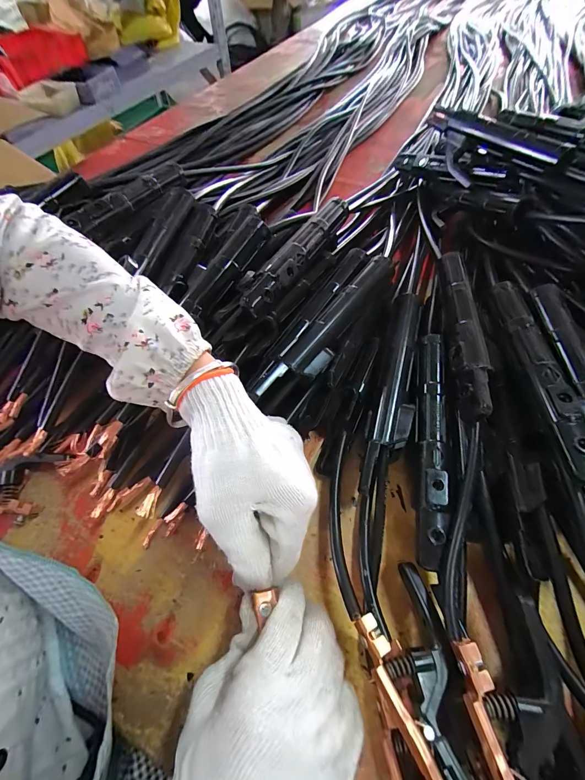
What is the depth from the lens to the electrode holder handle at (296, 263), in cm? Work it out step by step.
Opposite edges: (342, 200), (246, 313)
Physical span across the view ~ 14.1 cm
Apparent span = sqrt((342 - 246)**2 + (313 - 200)**2) = 148 px
Focal length ~ 320 px
Depth = focal length * physical span / apparent span = 320 * 14.1 / 148 = 30.5 cm
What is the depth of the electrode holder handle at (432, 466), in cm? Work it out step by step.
Opposite edges: (432, 333), (432, 572)
Physical span across the view ~ 19.3 cm
Apparent span = 572 - 333 = 239 px
Depth = focal length * physical span / apparent span = 320 * 19.3 / 239 = 25.8 cm
